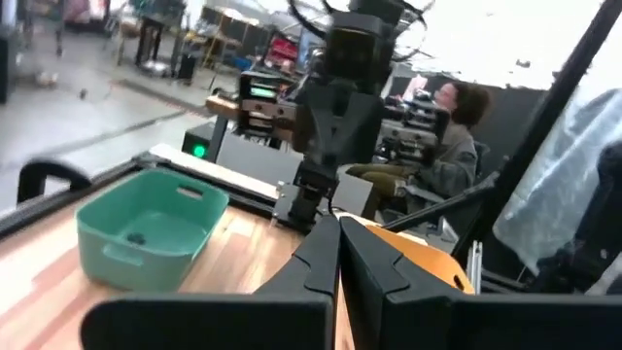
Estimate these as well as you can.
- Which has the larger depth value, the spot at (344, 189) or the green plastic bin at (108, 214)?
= spot at (344, 189)
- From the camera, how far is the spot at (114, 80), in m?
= 4.47
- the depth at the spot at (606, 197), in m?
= 0.63
